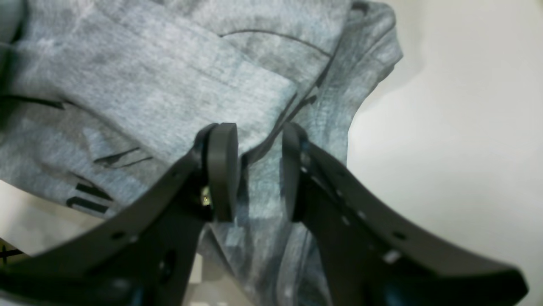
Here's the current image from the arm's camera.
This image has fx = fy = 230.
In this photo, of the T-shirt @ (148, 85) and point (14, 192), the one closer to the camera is the T-shirt @ (148, 85).
